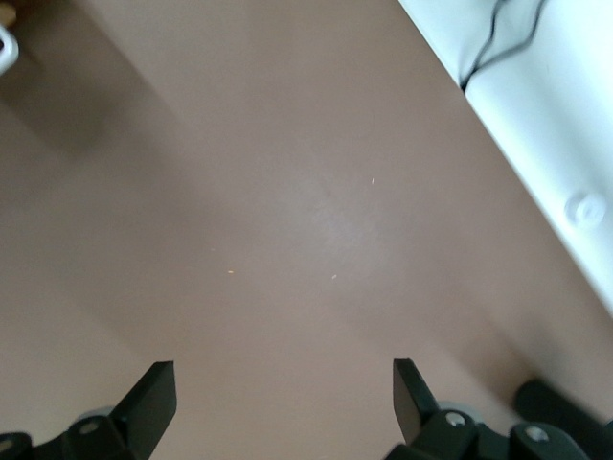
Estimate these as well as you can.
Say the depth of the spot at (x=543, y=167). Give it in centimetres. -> 60.8
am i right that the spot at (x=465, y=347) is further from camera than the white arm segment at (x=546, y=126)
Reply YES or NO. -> YES
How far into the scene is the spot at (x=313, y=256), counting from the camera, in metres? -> 0.612
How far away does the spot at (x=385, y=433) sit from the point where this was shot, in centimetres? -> 68.2
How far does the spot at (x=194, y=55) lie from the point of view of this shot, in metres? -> 0.540
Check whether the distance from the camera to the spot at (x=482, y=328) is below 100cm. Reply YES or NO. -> YES
